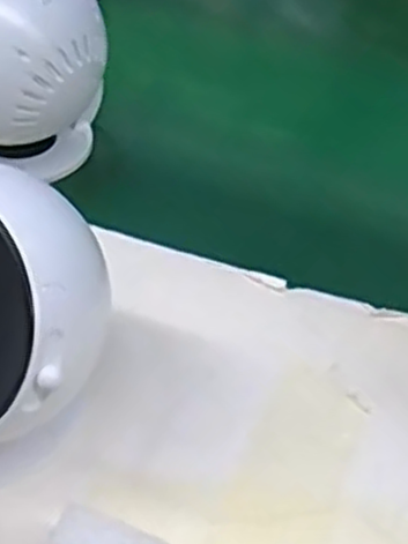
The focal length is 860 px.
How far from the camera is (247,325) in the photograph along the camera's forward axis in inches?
16.47

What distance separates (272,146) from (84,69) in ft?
3.464

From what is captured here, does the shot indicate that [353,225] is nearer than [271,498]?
No

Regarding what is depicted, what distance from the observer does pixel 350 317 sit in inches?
16.66

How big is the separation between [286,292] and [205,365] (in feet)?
0.206

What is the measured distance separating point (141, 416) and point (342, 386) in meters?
0.094

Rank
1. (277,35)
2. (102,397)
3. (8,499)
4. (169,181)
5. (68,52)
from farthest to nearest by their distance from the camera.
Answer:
(169,181), (277,35), (68,52), (102,397), (8,499)

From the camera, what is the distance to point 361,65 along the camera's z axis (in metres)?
1.392

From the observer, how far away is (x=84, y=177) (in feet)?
4.782

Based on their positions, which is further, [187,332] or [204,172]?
[204,172]

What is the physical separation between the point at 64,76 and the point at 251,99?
100.2cm

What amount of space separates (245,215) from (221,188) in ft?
0.218

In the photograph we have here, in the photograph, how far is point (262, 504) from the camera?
0.350 meters

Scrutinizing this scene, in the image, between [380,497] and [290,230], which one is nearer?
[380,497]

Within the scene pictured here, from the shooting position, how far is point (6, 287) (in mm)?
295

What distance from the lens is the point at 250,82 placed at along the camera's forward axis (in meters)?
1.396

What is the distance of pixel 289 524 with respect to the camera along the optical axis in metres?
0.342

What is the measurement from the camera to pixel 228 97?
142.2cm

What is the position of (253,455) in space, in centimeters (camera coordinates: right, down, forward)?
(2.1, 7.9, 36.8)

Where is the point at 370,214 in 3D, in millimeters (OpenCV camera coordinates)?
(299, -104, 1533)

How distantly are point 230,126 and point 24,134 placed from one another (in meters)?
1.011

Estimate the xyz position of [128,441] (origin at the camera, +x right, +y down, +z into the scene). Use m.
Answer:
(-0.032, 0.073, 0.368)

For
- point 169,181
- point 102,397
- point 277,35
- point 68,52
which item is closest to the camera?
point 102,397
